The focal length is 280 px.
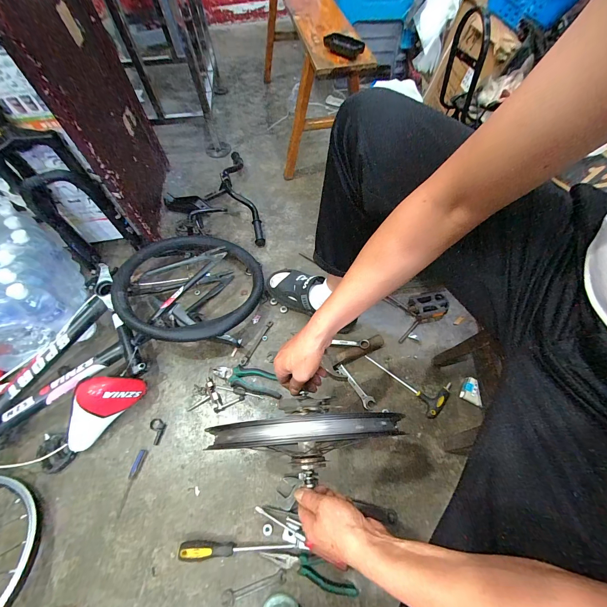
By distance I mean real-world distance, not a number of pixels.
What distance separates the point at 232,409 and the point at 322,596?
0.388 metres

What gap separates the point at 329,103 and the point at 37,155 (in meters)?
1.203

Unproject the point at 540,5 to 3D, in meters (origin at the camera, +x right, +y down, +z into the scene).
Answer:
(0.630, -0.793, 0.741)

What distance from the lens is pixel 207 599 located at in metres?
0.514

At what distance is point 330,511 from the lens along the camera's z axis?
35.3 centimetres

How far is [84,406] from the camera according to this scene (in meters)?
0.566

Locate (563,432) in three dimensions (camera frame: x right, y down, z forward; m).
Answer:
(0.303, 0.151, 0.325)

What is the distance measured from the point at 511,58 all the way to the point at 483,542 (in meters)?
1.140

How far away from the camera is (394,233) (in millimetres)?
341

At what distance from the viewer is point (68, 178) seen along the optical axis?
0.657 meters

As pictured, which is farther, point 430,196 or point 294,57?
point 294,57

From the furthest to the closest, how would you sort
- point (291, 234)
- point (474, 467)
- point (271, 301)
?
point (291, 234), point (271, 301), point (474, 467)

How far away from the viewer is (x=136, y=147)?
87.1cm

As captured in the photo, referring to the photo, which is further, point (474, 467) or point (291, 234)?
point (291, 234)

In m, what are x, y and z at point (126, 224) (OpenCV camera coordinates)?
(-0.517, -0.231, 0.816)

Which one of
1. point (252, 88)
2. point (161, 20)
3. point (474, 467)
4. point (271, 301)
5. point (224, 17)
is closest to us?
point (474, 467)

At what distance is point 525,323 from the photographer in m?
0.357

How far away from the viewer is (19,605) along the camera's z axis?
0.513m

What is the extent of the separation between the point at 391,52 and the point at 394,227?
142.5 cm

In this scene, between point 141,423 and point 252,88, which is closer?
point 141,423

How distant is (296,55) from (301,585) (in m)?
2.141

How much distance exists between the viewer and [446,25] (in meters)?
1.043

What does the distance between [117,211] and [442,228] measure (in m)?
0.823
